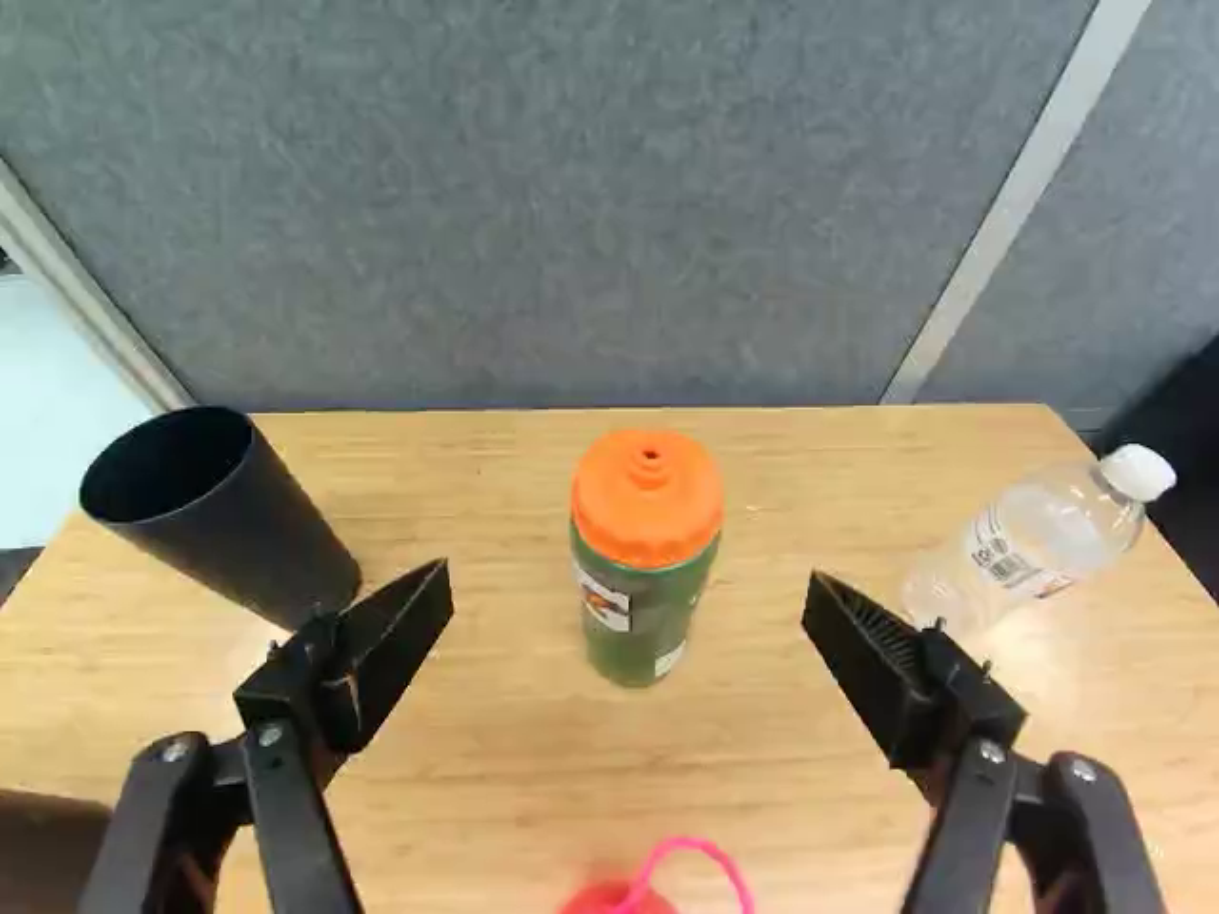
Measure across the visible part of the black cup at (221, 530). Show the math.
Actual size: about 8.9 cm
Opposite edges: (194, 577), (271, 448)
Size in pixels = sqrt((271 - 194)^2 + (577 - 448)^2) = 150 px
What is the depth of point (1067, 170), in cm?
37.6
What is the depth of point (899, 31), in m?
0.306
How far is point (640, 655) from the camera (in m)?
0.273
